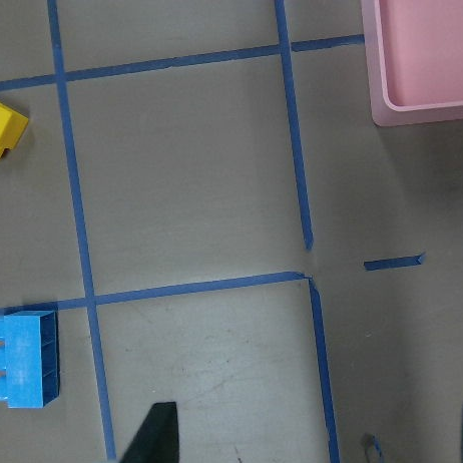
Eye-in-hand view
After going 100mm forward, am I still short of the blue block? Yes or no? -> Yes.
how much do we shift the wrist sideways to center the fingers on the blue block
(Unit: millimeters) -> 281 left
